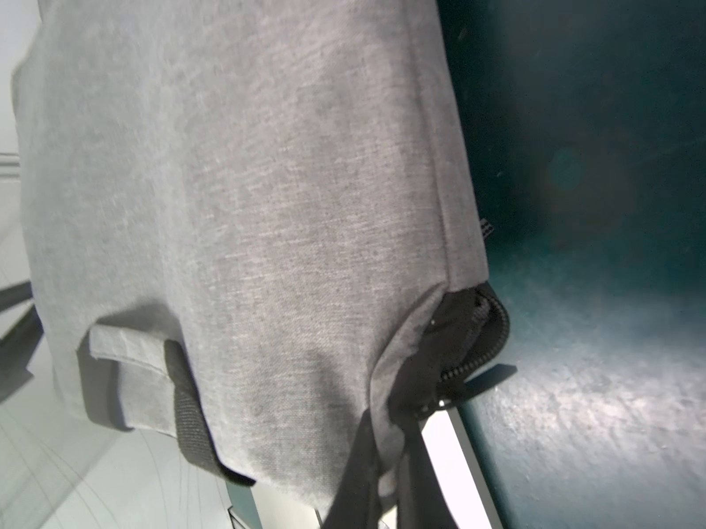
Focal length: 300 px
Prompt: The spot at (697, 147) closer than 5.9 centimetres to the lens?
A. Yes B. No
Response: B

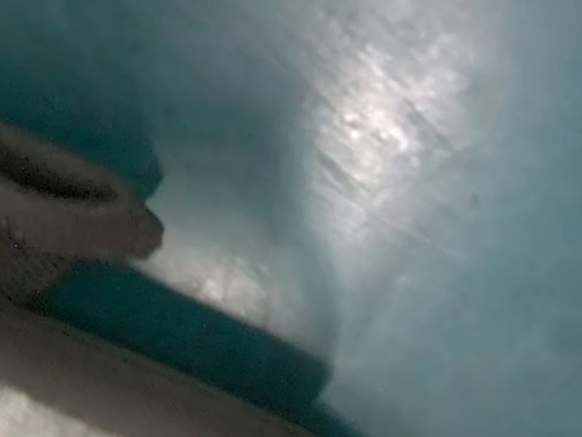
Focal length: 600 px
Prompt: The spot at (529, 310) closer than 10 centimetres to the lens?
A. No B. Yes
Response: A

